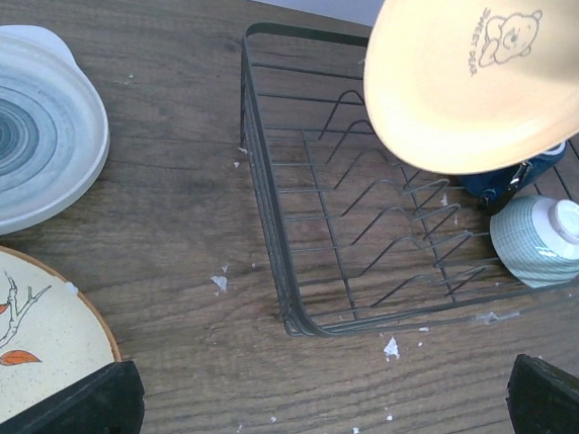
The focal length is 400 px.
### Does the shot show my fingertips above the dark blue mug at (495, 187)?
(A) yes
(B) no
(B)

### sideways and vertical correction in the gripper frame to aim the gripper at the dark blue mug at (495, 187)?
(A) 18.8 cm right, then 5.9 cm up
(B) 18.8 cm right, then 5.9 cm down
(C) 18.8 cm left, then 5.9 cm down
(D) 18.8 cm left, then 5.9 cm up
(B)

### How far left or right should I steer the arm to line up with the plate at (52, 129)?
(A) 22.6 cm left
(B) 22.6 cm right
(A)

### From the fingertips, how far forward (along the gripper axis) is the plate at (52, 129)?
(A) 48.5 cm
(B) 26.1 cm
(B)

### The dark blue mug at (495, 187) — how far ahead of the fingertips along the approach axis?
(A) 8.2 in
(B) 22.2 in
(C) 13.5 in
(C)

